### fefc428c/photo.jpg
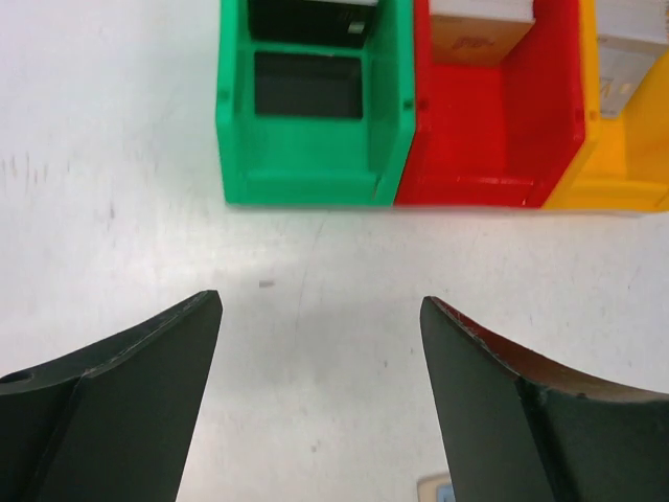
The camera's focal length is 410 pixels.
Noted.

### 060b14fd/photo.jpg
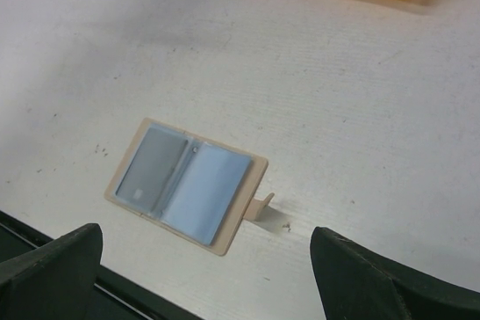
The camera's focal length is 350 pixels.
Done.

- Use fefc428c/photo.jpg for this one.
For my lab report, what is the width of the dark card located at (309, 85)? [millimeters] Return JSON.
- {"estimate_mm": 49}
